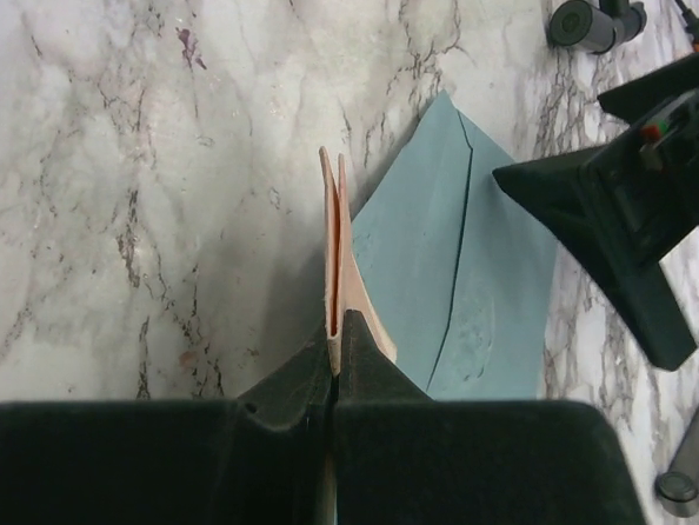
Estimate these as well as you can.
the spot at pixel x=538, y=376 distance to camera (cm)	26.6
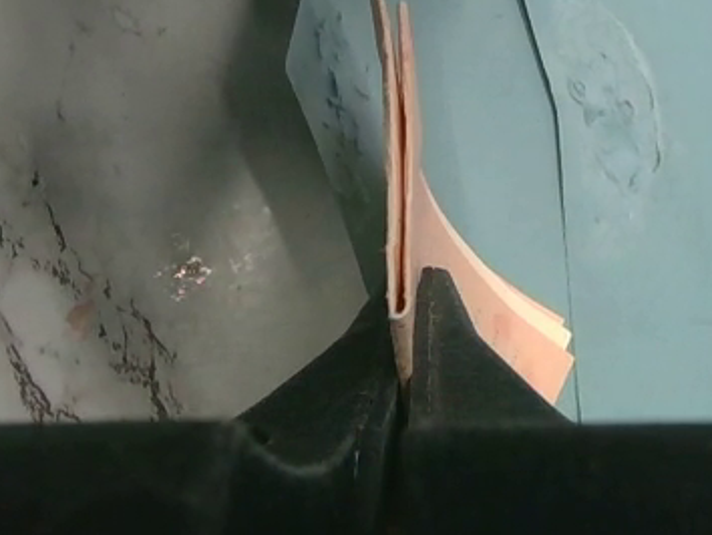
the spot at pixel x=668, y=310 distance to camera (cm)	19.9
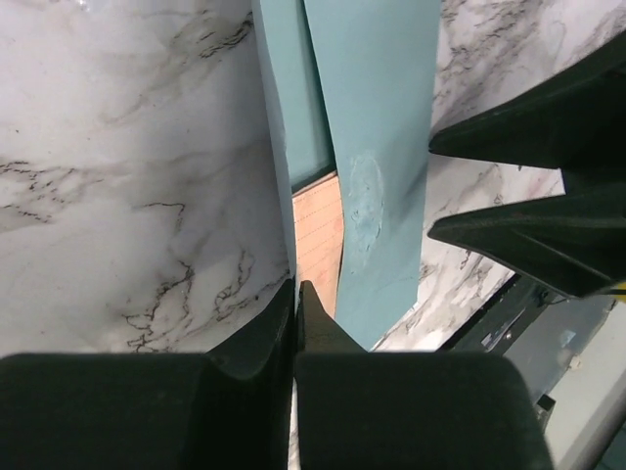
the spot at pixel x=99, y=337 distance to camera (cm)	14.0
